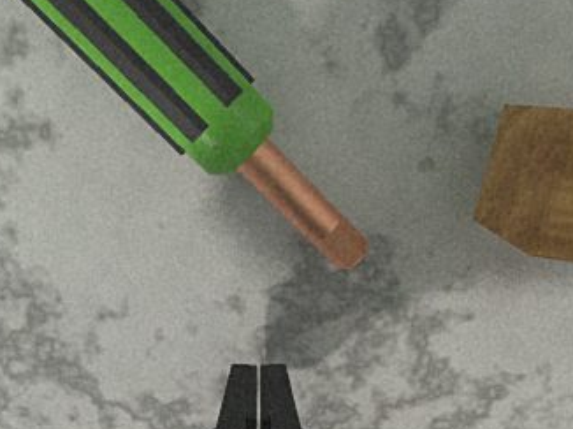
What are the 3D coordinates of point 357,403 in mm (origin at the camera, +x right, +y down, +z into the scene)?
(20, 54, 136)

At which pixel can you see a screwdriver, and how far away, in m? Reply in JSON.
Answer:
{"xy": [145, 46], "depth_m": 0.089}

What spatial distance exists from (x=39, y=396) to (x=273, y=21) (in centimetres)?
11.8

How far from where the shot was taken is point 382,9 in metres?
0.109

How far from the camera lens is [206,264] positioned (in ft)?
0.402

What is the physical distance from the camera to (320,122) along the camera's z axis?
0.377 ft

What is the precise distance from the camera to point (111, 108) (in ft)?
0.365

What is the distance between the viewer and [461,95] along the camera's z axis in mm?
115

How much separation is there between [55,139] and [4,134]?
1.2 cm

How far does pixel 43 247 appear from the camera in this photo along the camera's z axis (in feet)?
0.390

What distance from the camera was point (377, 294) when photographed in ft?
0.417

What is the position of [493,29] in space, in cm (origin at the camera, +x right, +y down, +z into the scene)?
(4.6, -4.2, 11.2)

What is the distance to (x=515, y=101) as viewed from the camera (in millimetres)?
116
